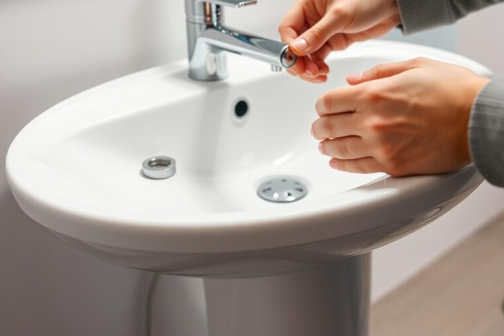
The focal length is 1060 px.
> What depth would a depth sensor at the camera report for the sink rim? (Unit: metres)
0.99 m
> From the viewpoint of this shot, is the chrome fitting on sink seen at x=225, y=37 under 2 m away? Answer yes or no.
Yes
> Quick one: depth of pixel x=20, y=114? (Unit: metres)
1.29 m
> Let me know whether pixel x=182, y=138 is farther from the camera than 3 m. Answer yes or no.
No
